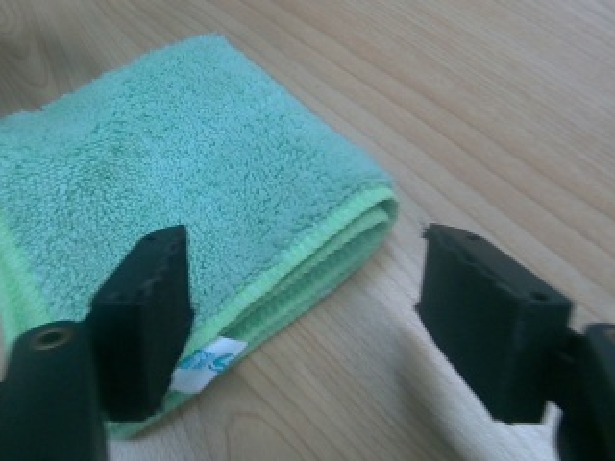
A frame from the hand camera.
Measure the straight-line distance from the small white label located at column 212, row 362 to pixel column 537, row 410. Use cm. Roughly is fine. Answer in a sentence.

A string stretched from the small white label located at column 212, row 362 to pixel column 537, row 410 would measure 7 centimetres.

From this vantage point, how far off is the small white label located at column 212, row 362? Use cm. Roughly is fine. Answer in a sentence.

The estimated depth of the small white label located at column 212, row 362 from the camera is 10 centimetres.

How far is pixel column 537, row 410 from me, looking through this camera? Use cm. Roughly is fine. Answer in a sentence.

Pixel column 537, row 410 has a depth from the camera of 8 centimetres.

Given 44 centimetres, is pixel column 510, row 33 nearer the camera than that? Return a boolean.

true

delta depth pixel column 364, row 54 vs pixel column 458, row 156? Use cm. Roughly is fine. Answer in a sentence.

Along the optical axis, pixel column 364, row 54 is offset behind pixel column 458, row 156 by 3 centimetres.

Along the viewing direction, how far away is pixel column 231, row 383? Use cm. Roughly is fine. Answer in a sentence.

Pixel column 231, row 383 lies at roughly 13 centimetres from the camera.

